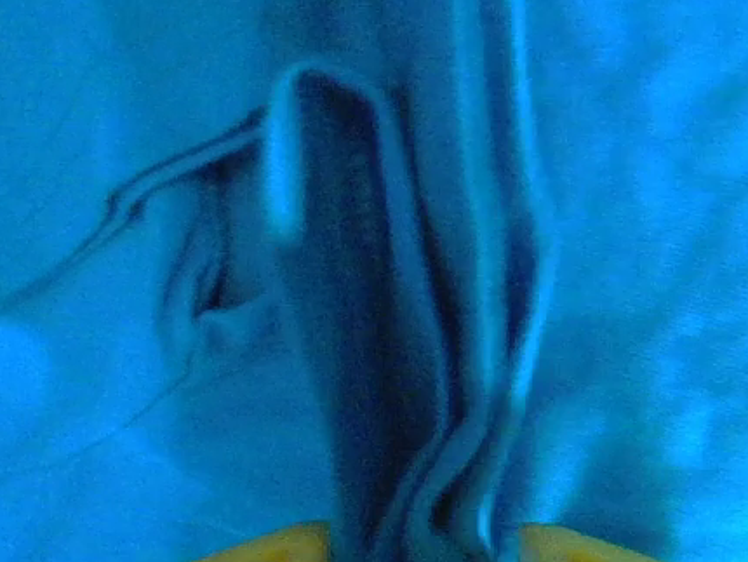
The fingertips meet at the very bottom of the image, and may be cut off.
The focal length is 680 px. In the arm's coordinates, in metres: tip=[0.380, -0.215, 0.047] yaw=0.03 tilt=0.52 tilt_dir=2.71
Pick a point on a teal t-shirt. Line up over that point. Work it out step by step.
Teal t-shirt: pixel (381, 333)
Spot straight below the gripper: (423, 561)
Error right in the image: about -0.016 m
Error up in the image: about 0.026 m
Image right, in the arm's axes = (cos(yaw), sin(yaw)) = (cos(0.03), sin(0.03)) = (1.000, 0.030)
Image up, in the arm's axes = (-sin(yaw), cos(yaw)) = (-0.030, 1.000)
Move = error right * image right + error up * image up = -0.016 * (1.000, 0.030) + 0.026 * (-0.030, 1.000) = (-0.017, 0.026) m
New position = tip + move = (0.380, -0.215) + (-0.017, 0.026) = (0.363, -0.189) m
Length of the move = sqrt((-0.017)^2 + 0.026^2) = 0.031 m
Already lined up (within 0.02 m)? 0.031 >= 0.02, so no
